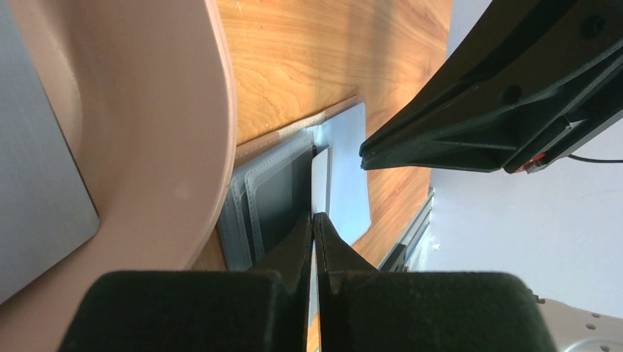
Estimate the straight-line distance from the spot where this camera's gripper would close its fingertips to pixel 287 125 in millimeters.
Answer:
48

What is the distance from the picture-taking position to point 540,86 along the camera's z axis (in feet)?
0.401

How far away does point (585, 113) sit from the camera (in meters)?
0.142

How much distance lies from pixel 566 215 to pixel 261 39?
1.881 feet

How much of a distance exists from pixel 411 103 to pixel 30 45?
0.147 m

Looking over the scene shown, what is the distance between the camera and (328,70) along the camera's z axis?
180mm

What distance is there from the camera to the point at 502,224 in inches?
21.84

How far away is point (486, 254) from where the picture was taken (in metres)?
0.583

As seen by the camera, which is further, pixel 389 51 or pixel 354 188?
pixel 389 51

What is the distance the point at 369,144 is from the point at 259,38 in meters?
0.082

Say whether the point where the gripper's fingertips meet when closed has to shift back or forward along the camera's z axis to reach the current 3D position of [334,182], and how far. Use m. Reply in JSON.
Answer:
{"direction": "forward", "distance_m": 0.044}

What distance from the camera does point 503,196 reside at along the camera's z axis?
540mm

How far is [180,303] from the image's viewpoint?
3.2cm

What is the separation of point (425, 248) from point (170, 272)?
0.623 m

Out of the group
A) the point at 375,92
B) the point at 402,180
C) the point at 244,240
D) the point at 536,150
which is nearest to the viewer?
the point at 244,240

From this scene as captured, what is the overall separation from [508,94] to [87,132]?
0.151m

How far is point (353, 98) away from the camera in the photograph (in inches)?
8.37

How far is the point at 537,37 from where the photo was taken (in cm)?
13.0

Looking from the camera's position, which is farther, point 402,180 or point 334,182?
point 402,180

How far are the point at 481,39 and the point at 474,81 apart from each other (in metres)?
0.019

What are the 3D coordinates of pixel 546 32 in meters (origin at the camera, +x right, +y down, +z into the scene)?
(0.087, -0.056, 0.119)

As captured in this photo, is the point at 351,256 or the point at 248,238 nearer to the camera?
the point at 351,256

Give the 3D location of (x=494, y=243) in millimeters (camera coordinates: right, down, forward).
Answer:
(322, 116, 570)

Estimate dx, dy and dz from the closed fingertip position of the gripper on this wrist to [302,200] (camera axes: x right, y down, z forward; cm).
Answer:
(-0.7, -0.8, 1.0)

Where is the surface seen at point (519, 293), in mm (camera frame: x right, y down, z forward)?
(21, 12, 33)

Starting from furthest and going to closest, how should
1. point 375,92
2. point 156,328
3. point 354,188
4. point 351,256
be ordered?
point 375,92
point 354,188
point 351,256
point 156,328

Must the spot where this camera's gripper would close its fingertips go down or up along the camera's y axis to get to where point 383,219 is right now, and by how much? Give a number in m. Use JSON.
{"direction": "down", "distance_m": 0.024}
